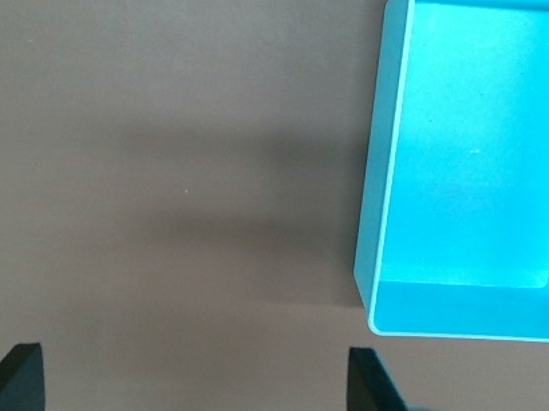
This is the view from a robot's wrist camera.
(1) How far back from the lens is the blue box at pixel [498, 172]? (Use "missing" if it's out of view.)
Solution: Close to 22.3 inches.
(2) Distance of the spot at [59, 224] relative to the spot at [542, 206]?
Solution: Straight line: 20.5 inches.
